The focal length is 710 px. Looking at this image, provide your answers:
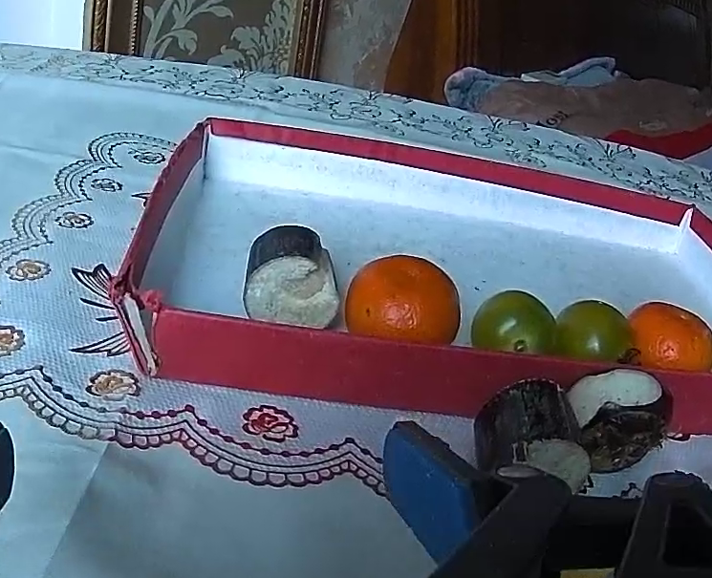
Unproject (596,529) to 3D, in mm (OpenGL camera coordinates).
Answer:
(36, -34, -95)

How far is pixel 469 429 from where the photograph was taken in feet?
0.801

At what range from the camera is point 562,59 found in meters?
1.567

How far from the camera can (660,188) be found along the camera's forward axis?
1.968 feet

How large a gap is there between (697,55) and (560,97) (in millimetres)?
1570

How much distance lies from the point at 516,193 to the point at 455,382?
20.7 centimetres

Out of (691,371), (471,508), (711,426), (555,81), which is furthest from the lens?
(555,81)

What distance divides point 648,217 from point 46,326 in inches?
14.20

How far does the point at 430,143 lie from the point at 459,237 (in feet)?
0.601

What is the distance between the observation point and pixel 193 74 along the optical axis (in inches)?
24.25

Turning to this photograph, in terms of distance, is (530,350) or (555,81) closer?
(530,350)

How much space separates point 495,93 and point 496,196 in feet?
2.783

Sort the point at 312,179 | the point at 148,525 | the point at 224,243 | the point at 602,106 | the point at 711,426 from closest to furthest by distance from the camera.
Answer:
1. the point at 148,525
2. the point at 711,426
3. the point at 224,243
4. the point at 312,179
5. the point at 602,106

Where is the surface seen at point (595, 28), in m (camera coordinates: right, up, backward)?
(0.639, 0.644, -1.676)

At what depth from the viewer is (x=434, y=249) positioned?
368mm

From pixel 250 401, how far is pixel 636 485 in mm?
143

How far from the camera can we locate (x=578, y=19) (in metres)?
1.600

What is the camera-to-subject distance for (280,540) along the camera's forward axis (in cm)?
18.6

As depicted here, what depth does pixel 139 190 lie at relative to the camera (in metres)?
0.368

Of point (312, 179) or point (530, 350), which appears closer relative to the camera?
point (530, 350)

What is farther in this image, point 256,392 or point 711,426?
point 711,426

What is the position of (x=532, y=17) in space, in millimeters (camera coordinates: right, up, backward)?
(400, 566, -1429)

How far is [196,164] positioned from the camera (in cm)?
36.3
